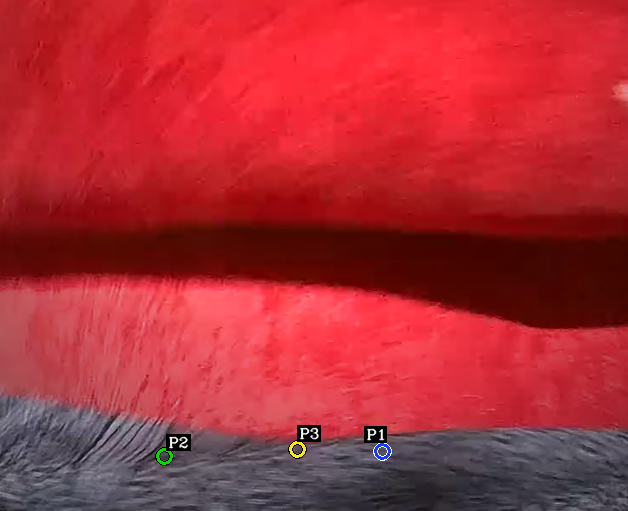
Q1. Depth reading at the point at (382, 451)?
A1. 5.7 inches

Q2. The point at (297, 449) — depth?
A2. 5.8 inches

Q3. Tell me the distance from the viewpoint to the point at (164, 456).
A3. 5.7 inches

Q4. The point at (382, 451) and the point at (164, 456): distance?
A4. 2.6 inches

